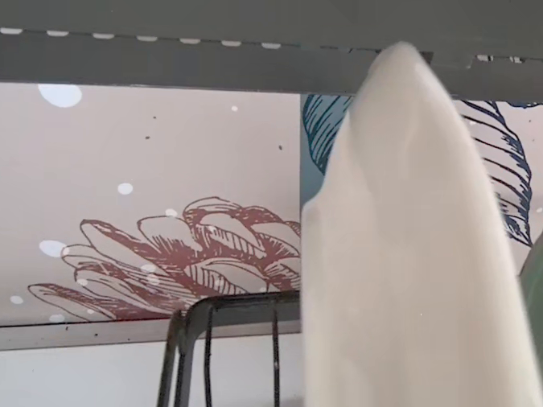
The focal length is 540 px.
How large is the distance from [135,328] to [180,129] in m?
0.199

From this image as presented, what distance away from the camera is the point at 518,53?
177mm

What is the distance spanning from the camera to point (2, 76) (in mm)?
208

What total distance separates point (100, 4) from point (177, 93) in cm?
22.7

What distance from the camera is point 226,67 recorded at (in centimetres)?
19.7

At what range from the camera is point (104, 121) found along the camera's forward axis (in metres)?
0.418

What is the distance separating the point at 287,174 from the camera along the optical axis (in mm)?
445

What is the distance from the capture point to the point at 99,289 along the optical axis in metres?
0.528

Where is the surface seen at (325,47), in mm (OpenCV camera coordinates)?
(19, -49, 182)

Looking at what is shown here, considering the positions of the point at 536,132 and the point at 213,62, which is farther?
the point at 536,132

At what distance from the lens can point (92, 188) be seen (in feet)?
1.501

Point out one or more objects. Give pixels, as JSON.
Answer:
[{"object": "white plate", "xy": [412, 353]}]

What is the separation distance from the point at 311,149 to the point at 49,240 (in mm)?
217

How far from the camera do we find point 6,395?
48.7 cm

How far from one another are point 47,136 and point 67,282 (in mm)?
142

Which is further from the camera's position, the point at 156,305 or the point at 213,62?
the point at 156,305

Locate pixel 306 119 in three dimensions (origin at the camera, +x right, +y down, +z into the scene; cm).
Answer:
(3.0, -5.9, 40.9)
